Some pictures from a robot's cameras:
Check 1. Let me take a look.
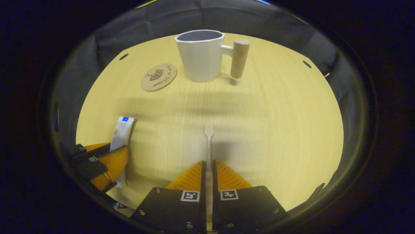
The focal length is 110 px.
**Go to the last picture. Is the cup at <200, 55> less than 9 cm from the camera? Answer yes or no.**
No

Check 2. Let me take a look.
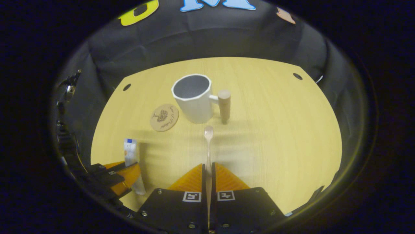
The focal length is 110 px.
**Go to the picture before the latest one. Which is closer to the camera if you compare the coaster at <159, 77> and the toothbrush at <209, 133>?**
The toothbrush

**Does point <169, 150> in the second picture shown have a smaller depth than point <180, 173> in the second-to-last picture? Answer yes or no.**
No

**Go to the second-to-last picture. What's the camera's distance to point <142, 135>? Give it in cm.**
16.4 cm

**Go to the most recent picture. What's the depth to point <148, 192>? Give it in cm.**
18.4 cm

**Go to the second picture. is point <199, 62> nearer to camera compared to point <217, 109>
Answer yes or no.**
No

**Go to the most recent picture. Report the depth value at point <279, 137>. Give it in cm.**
20.7 cm

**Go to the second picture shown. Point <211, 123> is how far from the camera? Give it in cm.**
24.7 cm

